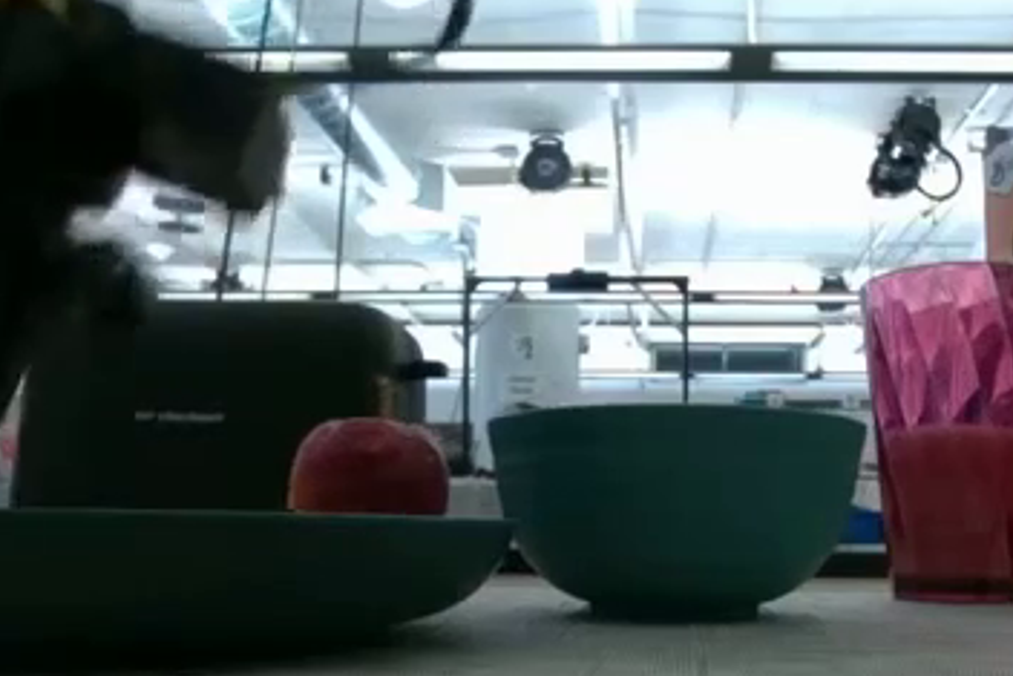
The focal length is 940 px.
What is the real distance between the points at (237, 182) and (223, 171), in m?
0.005
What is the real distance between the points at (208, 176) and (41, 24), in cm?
5.5
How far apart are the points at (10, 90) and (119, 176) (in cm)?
4.9
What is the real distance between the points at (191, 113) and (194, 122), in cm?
0.3
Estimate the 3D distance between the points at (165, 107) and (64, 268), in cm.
5.9
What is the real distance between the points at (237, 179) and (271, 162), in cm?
2.3
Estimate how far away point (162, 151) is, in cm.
27.6
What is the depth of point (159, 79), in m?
0.263
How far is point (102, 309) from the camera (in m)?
0.351
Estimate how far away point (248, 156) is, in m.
0.278
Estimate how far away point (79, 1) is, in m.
0.279
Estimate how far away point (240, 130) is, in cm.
27.0
